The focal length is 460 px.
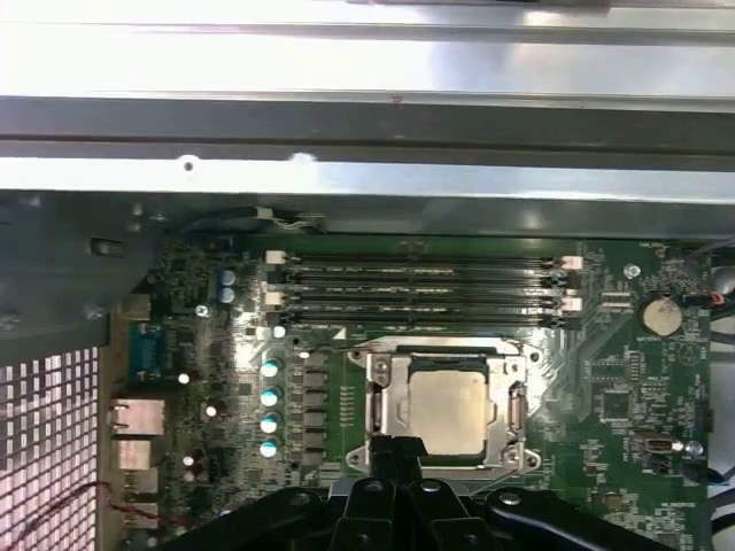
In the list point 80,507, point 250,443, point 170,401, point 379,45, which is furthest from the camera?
point 379,45

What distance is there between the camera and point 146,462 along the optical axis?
215 millimetres

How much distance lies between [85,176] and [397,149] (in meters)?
0.064

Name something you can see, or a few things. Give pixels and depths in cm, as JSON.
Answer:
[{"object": "cpu", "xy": [449, 404], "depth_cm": 23.5}]

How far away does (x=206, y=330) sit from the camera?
243 mm

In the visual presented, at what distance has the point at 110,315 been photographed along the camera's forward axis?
0.698 feet

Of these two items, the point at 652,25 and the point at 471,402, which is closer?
the point at 471,402

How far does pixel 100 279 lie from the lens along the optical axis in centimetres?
16.6

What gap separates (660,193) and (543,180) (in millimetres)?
25

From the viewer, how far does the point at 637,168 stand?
94 millimetres

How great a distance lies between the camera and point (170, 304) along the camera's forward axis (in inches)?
9.55

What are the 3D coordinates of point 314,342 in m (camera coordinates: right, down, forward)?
(-0.027, 0.032, 0.243)

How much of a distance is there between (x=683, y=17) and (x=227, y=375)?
338 millimetres

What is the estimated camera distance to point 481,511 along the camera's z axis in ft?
0.354

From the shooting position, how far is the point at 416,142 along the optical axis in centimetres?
9.2

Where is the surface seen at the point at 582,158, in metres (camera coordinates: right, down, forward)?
(0.045, -0.025, 0.093)

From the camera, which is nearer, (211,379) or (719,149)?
(719,149)

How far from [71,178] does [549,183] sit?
9.8 centimetres
